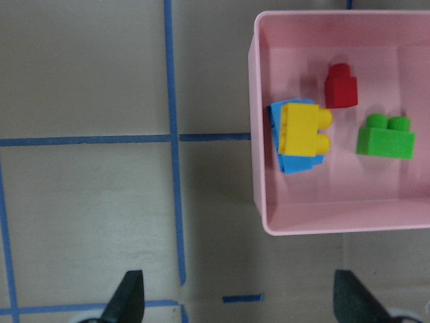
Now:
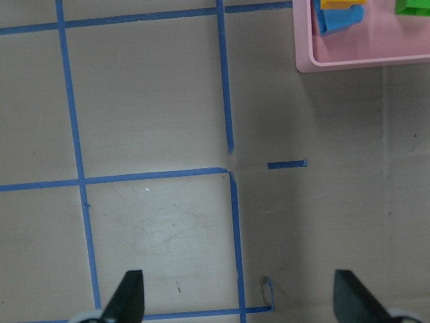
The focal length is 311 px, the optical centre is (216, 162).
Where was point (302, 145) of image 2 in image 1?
[259, 279]
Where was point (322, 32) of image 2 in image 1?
[281, 171]
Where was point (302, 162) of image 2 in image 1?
[258, 297]
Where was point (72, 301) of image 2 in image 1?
out of view
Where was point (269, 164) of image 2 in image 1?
[223, 298]
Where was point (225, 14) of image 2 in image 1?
[179, 142]
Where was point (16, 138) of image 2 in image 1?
out of view
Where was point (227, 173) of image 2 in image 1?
[178, 307]
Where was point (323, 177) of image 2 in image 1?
[279, 312]
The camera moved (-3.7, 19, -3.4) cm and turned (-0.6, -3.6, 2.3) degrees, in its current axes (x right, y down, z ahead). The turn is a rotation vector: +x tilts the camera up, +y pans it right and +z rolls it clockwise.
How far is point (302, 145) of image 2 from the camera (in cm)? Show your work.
In image 1: (259, 279)
Lens distortion: small
Without the rotation = (259, 279) rotated by (0.6, 3.6, -2.3) degrees = (284, 274)
Shift in y = 274 - 145 = 129 px
Pixels from centre = 274 - 162 = 112 px
Depth = (focal length * move down - pixels from centre * move ahead) / shift = (311 * 19 - 112 * (-3.4)) / 129 = (5909 - (-380.8)) / 129 = 6289.8 / 129 = 48.8 cm
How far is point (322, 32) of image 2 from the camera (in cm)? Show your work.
In image 1: (281, 171)
Lens distortion: small
Without the rotation = (281, 171) rotated by (0.6, 3.6, -2.3) degrees = (302, 165)
Shift in y = 165 - 32 = 133 px
Pixels from centre = 165 - 162 = 3 px
Depth = (focal length * move down - pixels from centre * move ahead) / shift = (311 * 19 - 3 * (-3.4)) / 133 = (5909 - (-10.2)) / 133 = 5919.2 / 133 = 44.5 cm
